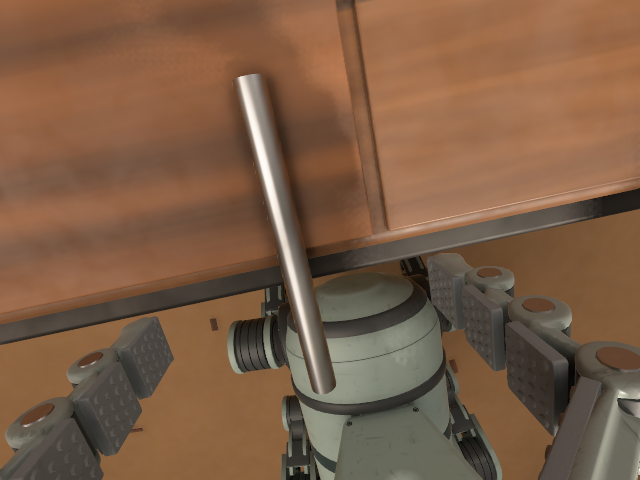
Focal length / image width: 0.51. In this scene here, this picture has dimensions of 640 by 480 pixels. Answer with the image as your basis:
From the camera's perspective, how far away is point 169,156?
171 millimetres

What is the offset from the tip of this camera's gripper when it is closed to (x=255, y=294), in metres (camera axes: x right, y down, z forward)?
(-0.195, 0.143, 0.924)

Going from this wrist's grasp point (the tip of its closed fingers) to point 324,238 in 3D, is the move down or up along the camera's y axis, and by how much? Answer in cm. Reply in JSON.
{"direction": "up", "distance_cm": 3.1}

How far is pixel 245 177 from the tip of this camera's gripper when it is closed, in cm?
7.5

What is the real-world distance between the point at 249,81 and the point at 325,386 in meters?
0.17

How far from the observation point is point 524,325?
0.09 m

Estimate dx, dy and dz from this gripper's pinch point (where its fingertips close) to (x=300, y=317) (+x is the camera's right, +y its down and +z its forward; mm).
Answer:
(-1, 14, 43)

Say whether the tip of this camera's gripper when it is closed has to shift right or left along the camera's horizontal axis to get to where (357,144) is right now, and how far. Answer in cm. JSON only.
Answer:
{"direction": "right", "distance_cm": 2.9}

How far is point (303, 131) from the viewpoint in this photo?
0.17m

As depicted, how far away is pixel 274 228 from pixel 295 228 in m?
0.01

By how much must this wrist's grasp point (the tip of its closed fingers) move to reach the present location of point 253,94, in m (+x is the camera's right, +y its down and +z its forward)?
(-0.021, -0.096, 0.008)

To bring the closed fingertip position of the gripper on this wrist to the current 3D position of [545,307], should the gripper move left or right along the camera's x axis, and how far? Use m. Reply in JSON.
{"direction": "right", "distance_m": 0.071}

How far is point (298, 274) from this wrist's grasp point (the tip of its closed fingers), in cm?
3.7

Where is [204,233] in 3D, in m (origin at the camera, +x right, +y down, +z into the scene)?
(-0.063, -0.004, 0.184)

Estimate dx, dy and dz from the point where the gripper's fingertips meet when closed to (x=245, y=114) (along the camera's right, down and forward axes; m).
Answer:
(-0.025, -0.089, 0.011)

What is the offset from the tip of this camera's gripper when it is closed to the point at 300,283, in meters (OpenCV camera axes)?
(-0.001, -0.006, 0.037)

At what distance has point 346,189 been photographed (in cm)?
18.1

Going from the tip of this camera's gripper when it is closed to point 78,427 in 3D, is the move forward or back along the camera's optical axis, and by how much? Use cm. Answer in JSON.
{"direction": "back", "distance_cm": 5.4}

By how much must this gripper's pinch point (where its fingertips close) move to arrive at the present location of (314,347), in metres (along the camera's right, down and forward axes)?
(0.006, 0.032, 0.049)
